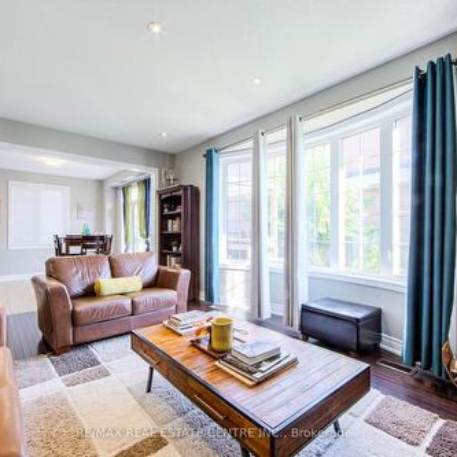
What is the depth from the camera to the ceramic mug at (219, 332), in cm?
161.1
